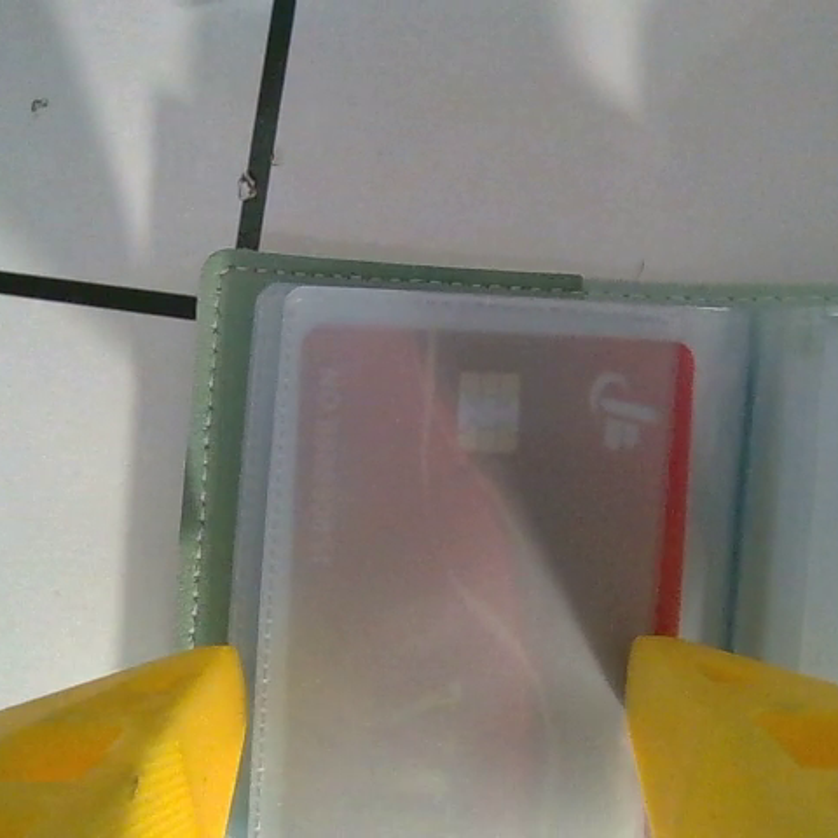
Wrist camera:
The in-plane displacement between the gripper axis and the red credit card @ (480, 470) amounts to 0.7 cm to the right and 2.4 cm up.
For the fingertips to be even with the red credit card, the arm must advance 1.6 cm.
